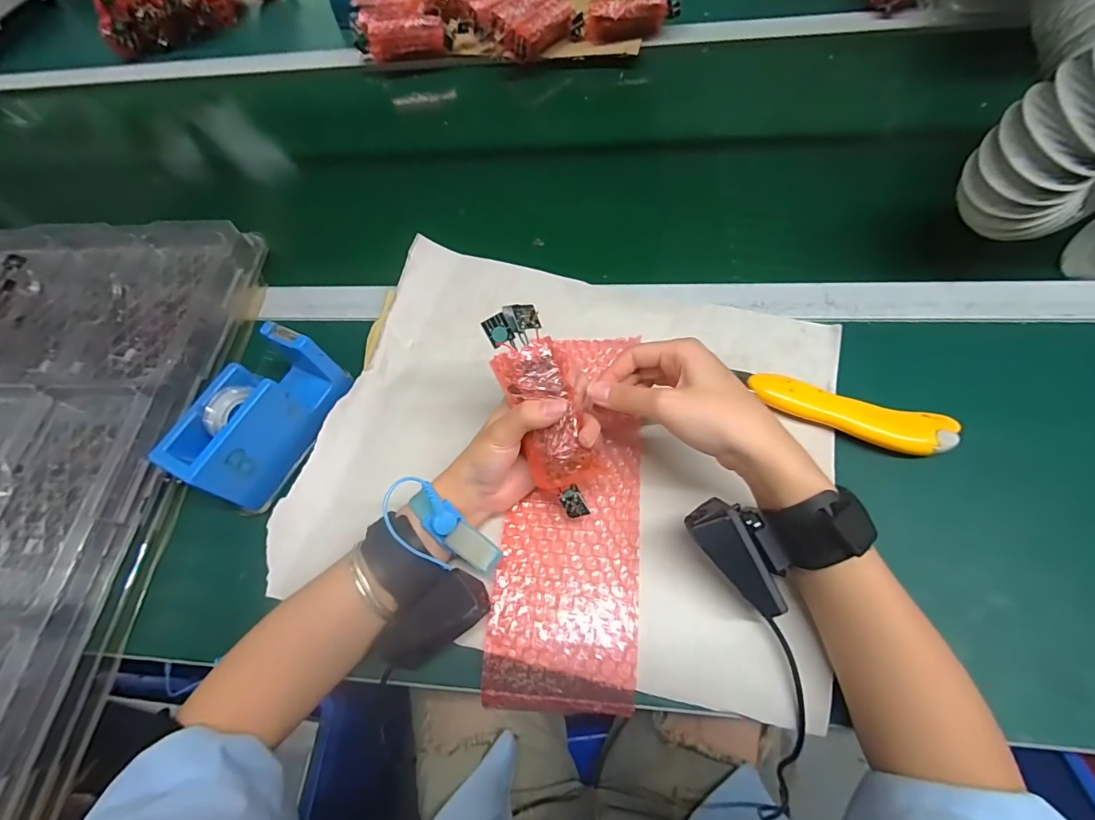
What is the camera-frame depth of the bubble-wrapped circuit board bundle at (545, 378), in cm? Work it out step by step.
Edges: (508, 305), (586, 515)
Physical span across the view ~ 14.6 cm
Span in the image = sqrt((586 - 508)**2 + (515 - 305)**2) = 224 px
Focal length ~ 470 px
Depth = focal length * physical span / span in the image = 470 * 14.6 / 224 = 30.6 cm
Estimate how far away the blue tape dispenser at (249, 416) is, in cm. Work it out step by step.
Edges: (315, 342), (192, 486)
Physical span across the view ~ 14.9 cm
Span in the image = sqrt((315 - 192)**2 + (486 - 342)**2) = 189 px
Depth = focal length * physical span / span in the image = 470 * 14.9 / 189 = 37.1 cm
